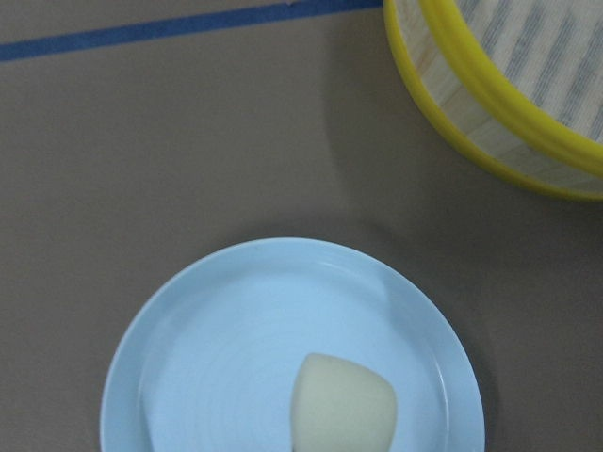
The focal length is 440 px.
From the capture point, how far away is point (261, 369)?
219mm

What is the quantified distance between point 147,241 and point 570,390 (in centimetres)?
23.0

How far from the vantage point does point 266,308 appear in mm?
220

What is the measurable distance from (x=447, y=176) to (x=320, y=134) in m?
0.069

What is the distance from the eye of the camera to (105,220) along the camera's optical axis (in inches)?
9.03

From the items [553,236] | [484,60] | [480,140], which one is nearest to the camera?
[484,60]

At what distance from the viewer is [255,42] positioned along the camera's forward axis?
0.231m

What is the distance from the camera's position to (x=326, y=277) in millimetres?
216

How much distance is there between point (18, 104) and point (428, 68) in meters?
0.211

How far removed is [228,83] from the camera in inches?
9.09

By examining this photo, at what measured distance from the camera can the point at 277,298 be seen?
0.220 m

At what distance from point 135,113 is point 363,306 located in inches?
6.11

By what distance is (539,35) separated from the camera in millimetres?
202

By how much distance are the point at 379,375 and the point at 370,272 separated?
0.053 meters

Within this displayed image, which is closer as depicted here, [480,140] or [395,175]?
[480,140]

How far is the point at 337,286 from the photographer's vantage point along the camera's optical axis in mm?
216

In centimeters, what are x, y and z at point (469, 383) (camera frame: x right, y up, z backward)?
(7.9, -7.3, -20.4)

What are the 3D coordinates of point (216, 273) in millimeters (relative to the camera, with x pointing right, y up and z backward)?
(-42, -23, -215)

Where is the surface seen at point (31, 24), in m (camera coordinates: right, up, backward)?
(-0.145, 0.109, -0.233)

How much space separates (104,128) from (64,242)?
0.064 m

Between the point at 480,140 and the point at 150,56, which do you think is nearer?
the point at 480,140

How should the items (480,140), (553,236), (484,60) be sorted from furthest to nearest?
(553,236) > (480,140) > (484,60)
